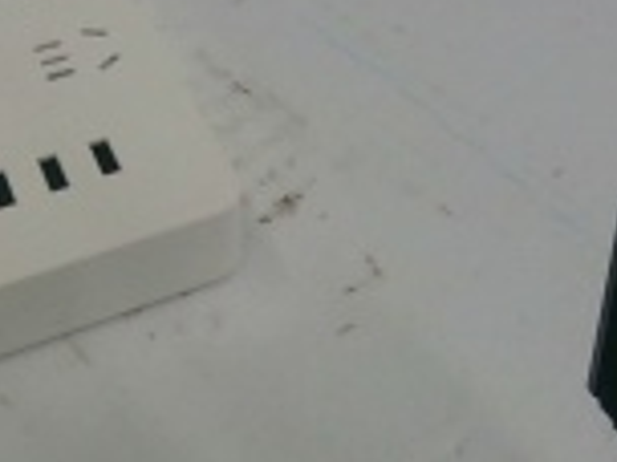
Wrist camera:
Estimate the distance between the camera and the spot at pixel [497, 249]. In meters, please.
0.258
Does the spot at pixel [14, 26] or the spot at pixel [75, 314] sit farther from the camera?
spot at pixel [14, 26]
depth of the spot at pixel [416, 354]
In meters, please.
0.233
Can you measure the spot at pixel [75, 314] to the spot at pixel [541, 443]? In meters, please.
0.121
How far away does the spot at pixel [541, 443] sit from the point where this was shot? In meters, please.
0.221
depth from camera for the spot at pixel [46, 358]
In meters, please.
0.222
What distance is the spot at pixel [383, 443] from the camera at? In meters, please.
0.217
